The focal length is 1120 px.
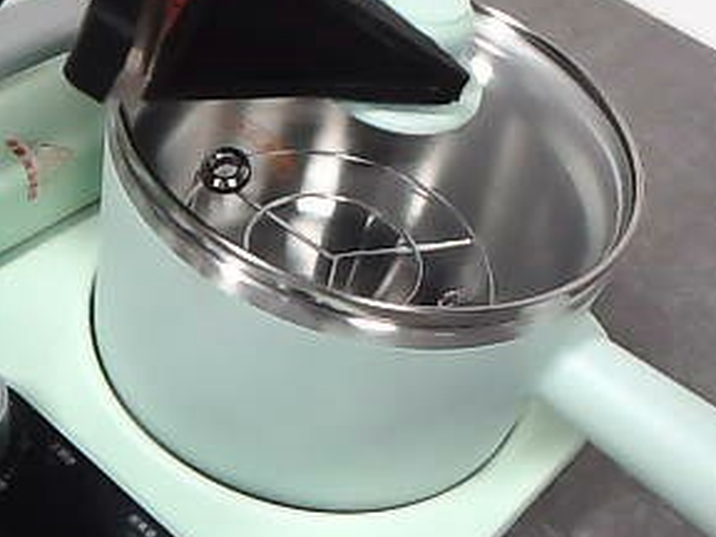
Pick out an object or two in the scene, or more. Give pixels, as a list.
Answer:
- lid (436,152)

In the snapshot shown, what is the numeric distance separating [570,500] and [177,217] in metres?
0.221

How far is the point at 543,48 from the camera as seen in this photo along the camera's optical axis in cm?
37.0

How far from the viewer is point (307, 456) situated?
320 millimetres

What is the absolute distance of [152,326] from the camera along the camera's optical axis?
1.032 feet

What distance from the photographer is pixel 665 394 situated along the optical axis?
319 mm

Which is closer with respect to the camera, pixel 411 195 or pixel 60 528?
pixel 60 528

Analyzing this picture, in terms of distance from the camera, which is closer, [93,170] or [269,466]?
[269,466]

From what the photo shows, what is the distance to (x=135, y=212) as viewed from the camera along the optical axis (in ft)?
0.982

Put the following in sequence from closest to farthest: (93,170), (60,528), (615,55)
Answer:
(60,528) < (93,170) < (615,55)

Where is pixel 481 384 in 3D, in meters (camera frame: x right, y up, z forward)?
(0.034, -0.032, 0.310)

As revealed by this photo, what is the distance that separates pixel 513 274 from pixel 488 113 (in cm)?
5.3

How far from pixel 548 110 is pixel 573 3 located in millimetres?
361

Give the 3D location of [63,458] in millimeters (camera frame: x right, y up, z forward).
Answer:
(-88, -57, 329)

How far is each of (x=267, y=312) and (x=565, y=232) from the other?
11.0 centimetres

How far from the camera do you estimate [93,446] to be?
13.24 inches

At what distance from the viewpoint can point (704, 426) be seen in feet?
1.027

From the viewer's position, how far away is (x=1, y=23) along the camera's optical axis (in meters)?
0.352
